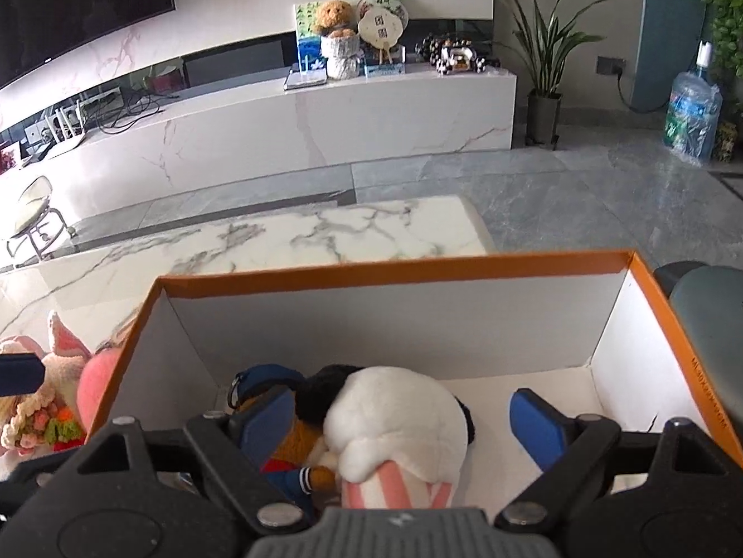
**Question:** If the image were mirrored left-to-right, which side would the grey stool at [740, 360] be on relative to the white plush at [387, 413], left or right?
**Answer:** left

**Question:** Which way should a virtual pan shift the view, right or left, so that the box at [582, 327] drifts toward the centre?
**Answer:** right

**Question:** A vertical partition drawn in the image halfway between the grey stool at [740, 360] and the white plush at [387, 413] splits the picture in two. Which part holds the white plush at [387, 413]: left or right?
**Answer:** left

